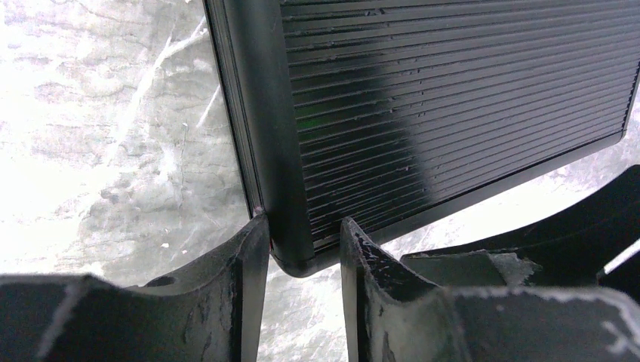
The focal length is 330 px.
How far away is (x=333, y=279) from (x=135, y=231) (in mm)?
140

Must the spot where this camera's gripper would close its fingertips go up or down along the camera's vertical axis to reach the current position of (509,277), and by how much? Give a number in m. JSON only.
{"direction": "down", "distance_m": 0.026}

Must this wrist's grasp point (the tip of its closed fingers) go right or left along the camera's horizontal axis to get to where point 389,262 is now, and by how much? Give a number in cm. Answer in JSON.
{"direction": "right", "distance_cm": 2.6}

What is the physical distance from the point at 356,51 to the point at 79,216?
0.150m

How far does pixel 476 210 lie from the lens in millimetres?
304

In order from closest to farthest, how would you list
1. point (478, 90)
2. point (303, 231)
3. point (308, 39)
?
point (308, 39), point (303, 231), point (478, 90)

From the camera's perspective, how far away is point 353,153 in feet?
0.463

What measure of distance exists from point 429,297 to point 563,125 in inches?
9.14

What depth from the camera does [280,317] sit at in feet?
0.771

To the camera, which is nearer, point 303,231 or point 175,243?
point 303,231

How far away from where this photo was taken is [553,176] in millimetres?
349

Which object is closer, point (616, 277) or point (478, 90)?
point (616, 277)

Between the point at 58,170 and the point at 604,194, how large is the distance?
0.236 m

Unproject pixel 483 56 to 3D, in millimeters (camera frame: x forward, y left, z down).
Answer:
(161, -82, -63)

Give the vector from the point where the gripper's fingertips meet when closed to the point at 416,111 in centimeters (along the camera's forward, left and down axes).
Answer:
(0.2, -5.2, -5.1)

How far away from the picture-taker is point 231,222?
0.636 feet

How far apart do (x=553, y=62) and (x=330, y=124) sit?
0.496 ft

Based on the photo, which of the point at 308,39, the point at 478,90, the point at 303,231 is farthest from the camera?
the point at 478,90

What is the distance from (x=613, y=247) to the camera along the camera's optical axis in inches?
4.86

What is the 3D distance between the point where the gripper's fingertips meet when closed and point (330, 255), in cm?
2.0

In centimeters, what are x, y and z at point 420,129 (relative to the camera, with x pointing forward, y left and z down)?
(15.5, -4.8, -2.6)

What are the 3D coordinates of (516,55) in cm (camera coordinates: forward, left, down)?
(17.2, -10.5, -6.8)

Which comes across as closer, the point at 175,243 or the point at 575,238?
the point at 575,238

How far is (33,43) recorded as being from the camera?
13.0 cm

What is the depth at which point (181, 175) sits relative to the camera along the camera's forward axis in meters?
0.172

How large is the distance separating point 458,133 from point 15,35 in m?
0.198

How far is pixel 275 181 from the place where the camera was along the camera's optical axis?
129 mm
